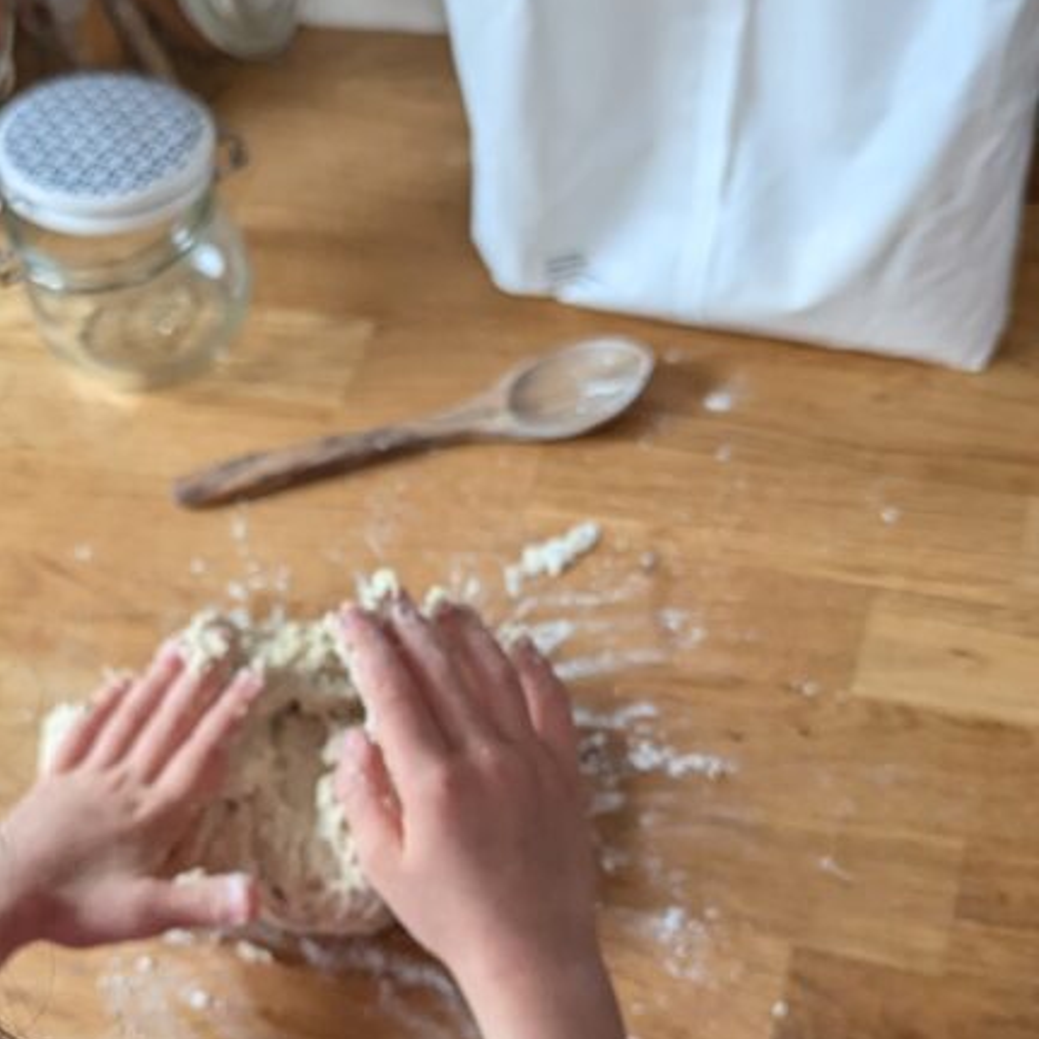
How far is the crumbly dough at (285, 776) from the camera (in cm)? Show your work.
Edges: (255, 616), (298, 945)
Physical span across the line of sight ≈ 12.6 cm
Span in pixels = √((298 − 255)² + (945 − 616)²) = 332 px
Focal length ≈ 1900 px
Distance = focal length × physical span / span in pixels = 1900 × 12.6 / 332 = 72.1 cm
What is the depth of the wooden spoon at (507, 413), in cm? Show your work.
Edges: (190, 510), (652, 353)
Physical span across the line of sight ≈ 21.1 cm
Span in pixels = √((652 − 190)² + (510 − 353)²) = 488 px
Distance = focal length × physical span / span in pixels = 1900 × 21.1 / 488 = 82.2 cm
